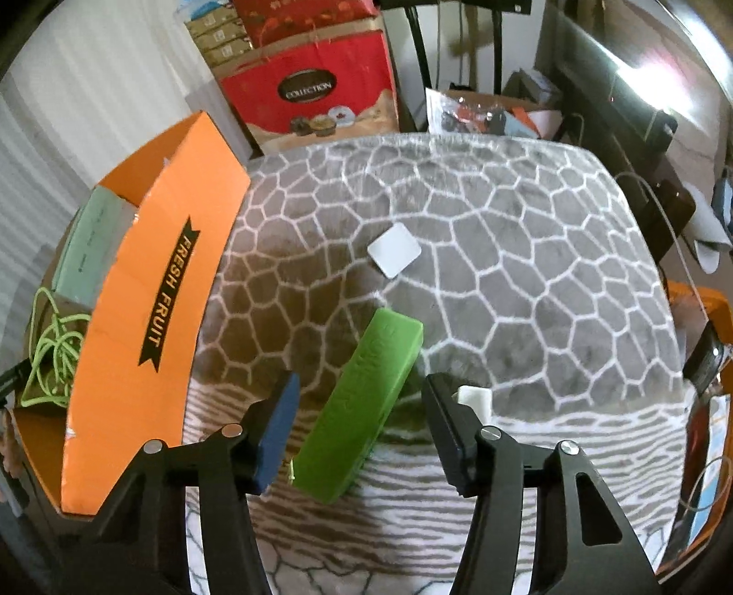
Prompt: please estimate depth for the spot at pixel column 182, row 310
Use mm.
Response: 154 millimetres

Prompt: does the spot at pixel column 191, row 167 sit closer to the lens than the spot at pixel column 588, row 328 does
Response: no

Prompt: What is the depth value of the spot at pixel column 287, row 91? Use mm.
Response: 421 millimetres

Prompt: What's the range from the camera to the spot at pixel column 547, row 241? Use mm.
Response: 155 millimetres

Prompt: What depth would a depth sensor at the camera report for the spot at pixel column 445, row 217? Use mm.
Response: 178 millimetres

